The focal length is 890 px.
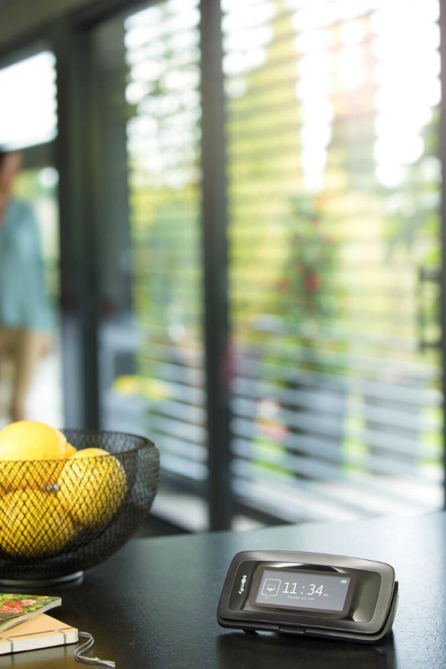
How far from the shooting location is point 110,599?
0.96 meters

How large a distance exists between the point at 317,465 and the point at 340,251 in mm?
600

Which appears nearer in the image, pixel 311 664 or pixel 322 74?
pixel 311 664

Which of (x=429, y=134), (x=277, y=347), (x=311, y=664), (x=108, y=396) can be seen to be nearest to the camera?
(x=311, y=664)

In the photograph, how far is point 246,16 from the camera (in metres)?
2.59

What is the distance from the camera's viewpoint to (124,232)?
10.7 ft

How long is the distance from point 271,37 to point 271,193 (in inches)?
17.3

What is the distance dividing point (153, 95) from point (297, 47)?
2.42 feet

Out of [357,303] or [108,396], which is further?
[108,396]

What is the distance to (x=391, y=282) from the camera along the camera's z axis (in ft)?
7.28

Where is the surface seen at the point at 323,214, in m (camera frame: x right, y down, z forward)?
(0.27, -0.32, 2.39)

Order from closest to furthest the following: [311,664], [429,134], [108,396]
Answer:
[311,664], [429,134], [108,396]

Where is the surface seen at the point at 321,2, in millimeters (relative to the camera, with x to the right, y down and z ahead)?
(260, -877, 2340)

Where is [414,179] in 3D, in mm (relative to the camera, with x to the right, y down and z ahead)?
(457, -371, 2121)

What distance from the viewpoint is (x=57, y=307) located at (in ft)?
11.7

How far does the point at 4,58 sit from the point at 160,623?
3442 millimetres

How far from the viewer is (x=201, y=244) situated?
109 inches

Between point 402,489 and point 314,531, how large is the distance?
1.12 meters

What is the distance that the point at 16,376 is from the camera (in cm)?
380

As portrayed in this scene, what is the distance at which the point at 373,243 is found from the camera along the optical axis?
226cm

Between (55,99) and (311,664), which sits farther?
(55,99)

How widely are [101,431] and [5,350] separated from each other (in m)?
2.78

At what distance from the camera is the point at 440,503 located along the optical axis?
2.13 metres
